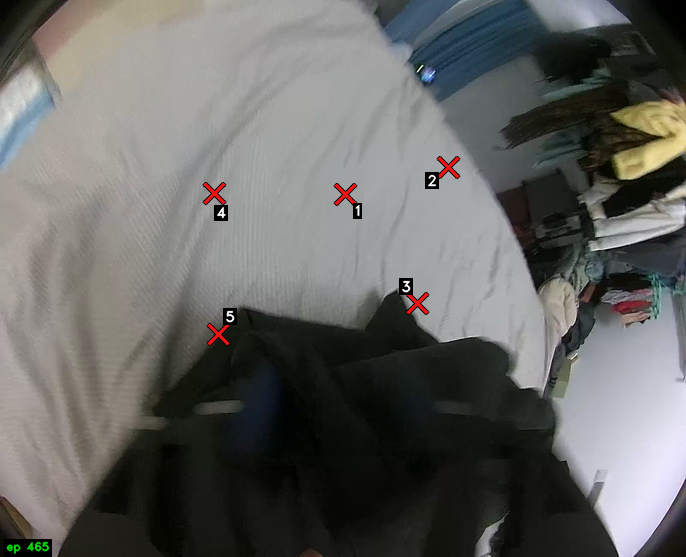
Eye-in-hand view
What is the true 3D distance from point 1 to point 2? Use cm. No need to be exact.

The straight-line distance between point 1 and point 2 is 35cm.

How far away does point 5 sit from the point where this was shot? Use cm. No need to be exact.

In this image, the depth of point 5 is roughly 22cm.

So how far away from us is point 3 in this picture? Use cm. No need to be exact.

Point 3 is at a depth of 40cm.

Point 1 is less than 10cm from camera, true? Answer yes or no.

no

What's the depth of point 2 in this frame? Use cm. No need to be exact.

Point 2 appears at a camera distance of 53cm.

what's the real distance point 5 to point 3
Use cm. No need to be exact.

distance from point 5 to point 3 is roughly 29cm

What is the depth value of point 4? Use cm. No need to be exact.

The photo places point 4 at a depth of 23cm.

